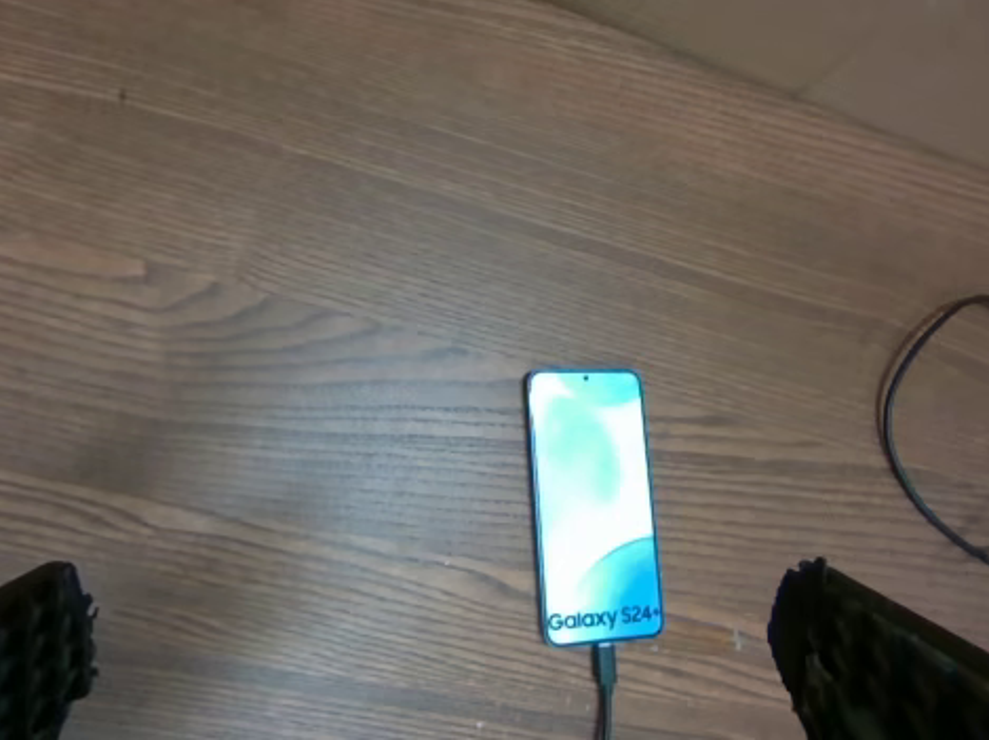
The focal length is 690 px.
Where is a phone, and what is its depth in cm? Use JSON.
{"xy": [597, 549], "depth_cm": 40.0}
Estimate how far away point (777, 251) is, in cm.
48.2
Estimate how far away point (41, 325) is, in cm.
35.4
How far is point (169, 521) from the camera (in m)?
0.35
